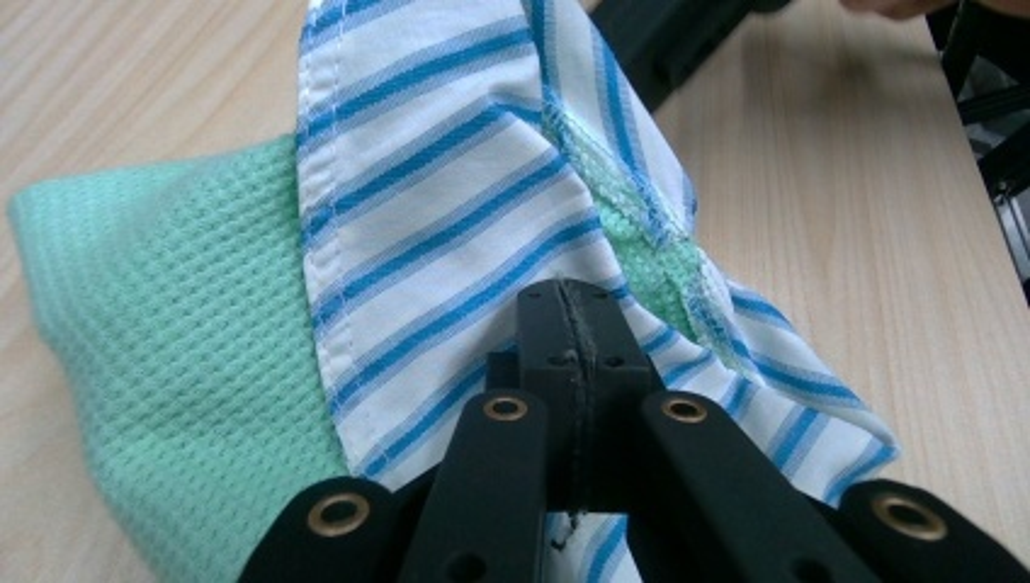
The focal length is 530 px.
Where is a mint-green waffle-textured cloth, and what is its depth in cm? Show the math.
Pixel: (159, 244)
Opposite edges: (73, 393), (312, 348)
Span in pixels = sqrt((312 - 73)**2 + (393 - 348)**2) = 243 px
True span ~ 4.4 cm
Depth = focal length * true span / span in pixels = 530 * 4.4 / 243 = 9.6 cm
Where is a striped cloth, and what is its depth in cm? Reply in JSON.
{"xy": [494, 180], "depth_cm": 9.2}
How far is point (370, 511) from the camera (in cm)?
5.5
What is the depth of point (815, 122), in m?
0.19
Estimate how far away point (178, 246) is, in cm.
9.7
